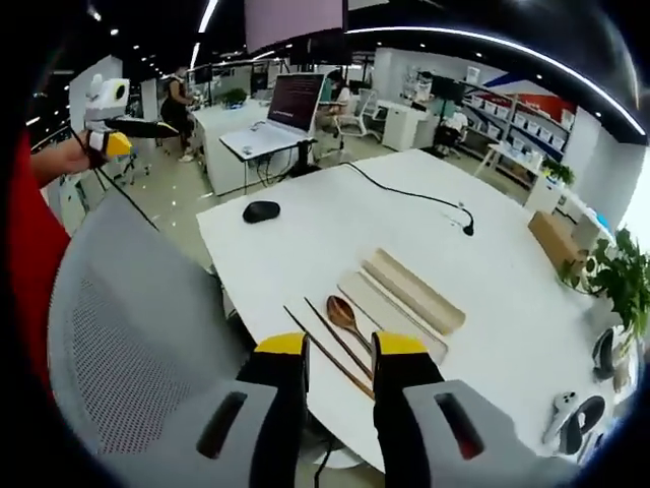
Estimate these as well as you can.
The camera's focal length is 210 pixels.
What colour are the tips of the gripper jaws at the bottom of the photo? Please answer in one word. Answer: Yellow
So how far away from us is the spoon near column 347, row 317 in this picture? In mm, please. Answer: 337 mm
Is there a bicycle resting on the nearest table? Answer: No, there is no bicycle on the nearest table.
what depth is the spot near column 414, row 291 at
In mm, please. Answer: 382 mm
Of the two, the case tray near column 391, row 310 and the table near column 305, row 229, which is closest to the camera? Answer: The case tray
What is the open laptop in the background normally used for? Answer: Computing tasks
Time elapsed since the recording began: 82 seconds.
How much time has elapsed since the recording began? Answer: 82 seconds
